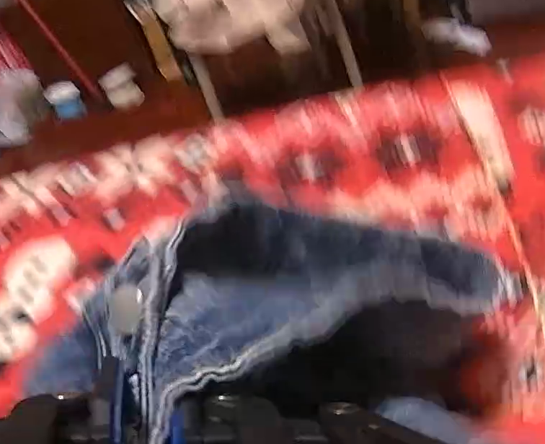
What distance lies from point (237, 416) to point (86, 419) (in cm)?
2.8

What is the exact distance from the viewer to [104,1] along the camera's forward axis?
66.36 inches

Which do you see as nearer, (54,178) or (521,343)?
(521,343)

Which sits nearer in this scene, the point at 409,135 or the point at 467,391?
the point at 467,391

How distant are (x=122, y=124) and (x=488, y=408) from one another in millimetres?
1669

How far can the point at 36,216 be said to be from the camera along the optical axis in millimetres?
502

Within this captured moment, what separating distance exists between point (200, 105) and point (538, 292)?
1.487 metres

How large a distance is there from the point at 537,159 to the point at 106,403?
1.249 feet

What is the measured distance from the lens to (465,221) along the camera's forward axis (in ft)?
1.175

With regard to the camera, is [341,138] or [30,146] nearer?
[341,138]

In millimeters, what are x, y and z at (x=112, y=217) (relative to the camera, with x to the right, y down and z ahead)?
(-144, -4, 468)

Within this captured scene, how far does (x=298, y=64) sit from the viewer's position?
1.681m

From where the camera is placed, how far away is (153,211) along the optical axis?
45.7 cm

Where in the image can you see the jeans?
(269, 289)

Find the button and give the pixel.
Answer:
[125, 302]

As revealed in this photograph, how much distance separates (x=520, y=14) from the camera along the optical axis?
1.503 metres

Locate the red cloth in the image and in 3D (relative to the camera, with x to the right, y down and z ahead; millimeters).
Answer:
[377,144], at (90, -64, 445)

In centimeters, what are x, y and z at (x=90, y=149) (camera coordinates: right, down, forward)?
(-59.7, -24.7, 169.7)

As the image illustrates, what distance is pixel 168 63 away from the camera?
72.06 inches

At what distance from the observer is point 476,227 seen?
350 mm
